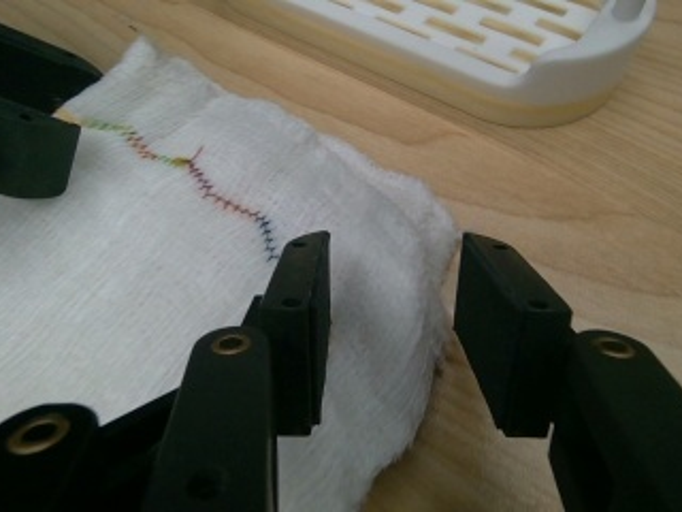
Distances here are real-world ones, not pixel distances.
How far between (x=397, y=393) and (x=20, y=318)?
10.6cm

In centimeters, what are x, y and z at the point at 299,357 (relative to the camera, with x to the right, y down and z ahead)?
(-0.6, 1.6, 7.2)

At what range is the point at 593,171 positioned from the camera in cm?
13.4

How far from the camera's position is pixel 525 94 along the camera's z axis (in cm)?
13.4

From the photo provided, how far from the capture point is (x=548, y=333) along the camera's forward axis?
0.07 m

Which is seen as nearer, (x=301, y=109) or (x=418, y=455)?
(x=418, y=455)

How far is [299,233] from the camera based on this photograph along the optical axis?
11.1cm

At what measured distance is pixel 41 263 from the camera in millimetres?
135

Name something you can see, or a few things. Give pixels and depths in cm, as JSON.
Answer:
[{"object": "cloth", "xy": [99, 265], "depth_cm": 13.3}]

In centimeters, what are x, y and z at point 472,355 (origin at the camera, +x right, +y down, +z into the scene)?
(2.5, 1.9, 8.7)

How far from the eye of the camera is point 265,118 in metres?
0.14

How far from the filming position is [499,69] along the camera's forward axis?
13.5cm

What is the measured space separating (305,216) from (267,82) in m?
0.08

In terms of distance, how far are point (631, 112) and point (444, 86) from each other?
6.1 cm

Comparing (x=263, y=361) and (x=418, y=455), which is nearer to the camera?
(x=263, y=361)

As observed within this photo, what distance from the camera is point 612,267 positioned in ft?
0.39

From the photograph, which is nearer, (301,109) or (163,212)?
(163,212)

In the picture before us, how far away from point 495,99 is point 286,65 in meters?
0.08
